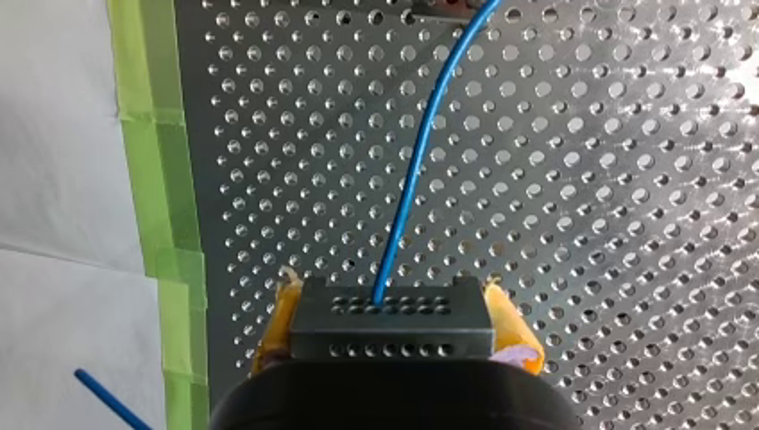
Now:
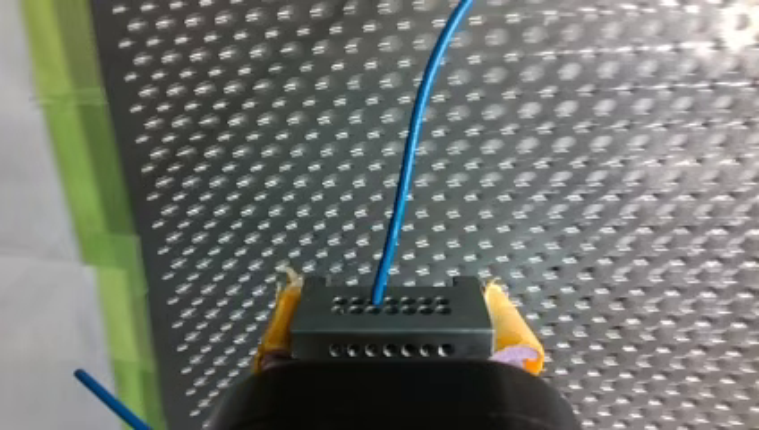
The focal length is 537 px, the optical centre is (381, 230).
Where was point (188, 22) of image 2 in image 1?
[276, 51]
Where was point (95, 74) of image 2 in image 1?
[178, 95]
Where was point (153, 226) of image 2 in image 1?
[226, 244]
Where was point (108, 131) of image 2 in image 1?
[185, 151]
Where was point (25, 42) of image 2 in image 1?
[110, 60]
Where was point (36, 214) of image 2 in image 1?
[105, 225]
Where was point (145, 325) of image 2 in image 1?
[203, 339]
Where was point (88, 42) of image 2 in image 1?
[174, 64]
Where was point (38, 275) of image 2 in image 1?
[100, 284]
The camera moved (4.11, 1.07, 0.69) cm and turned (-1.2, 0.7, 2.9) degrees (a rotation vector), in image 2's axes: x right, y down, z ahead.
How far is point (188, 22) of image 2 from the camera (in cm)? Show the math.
In image 1: (276, 51)
Lens distortion: small
Without the rotation = (276, 51) rotated by (1.2, -0.7, -2.9) degrees = (259, 44)
Shift in x = 259 - 188 = 71 px
Pixels from centre = 259 - 381 = -122 px
Depth = (focal length * move right - pixels from centre * move ahead) / shift = (537 * 4.11 - (-122) * 0.69) / 71 = (2207.07 - (-84.18)) / 71 = 2291.25 / 71 = 32.3 cm
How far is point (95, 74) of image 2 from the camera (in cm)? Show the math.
In image 1: (178, 95)
Lens distortion: small
Without the rotation = (178, 95) rotated by (1.2, -0.7, -2.9) degrees = (162, 93)
Shift in x = 162 - 95 = 67 px
Pixels from centre = 162 - 381 = -219 px
Depth = (focal length * move right - pixels from centre * move ahead) / shift = (537 * 4.11 - (-219) * 0.69) / 67 = (2207.07 - (-151.11)) / 67 = 2358.18 / 67 = 35.2 cm
